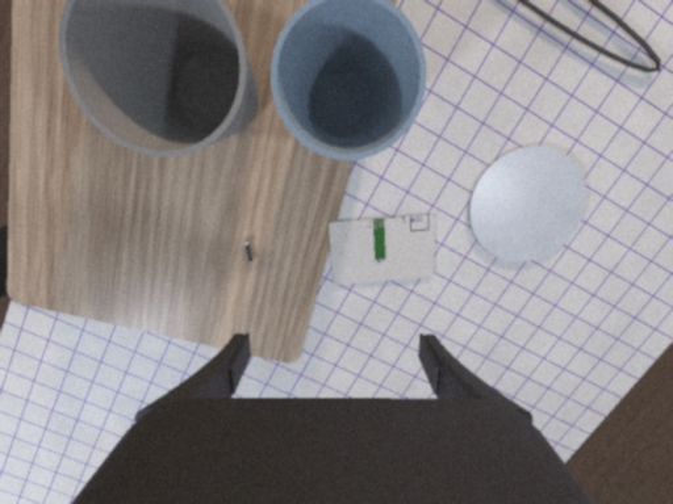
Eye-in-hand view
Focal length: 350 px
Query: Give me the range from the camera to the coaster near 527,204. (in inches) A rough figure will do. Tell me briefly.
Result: The distance between the lens and the coaster near 527,204 is 11 inches.
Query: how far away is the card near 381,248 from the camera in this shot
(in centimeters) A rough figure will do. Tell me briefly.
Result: Along the camera's viewing axis, the card near 381,248 is 29 centimeters out.
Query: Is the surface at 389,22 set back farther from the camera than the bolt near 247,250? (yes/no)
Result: no
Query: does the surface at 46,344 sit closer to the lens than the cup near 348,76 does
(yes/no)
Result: no
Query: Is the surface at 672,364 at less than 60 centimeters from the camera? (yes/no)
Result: no
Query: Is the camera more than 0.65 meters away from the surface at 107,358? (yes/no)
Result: no
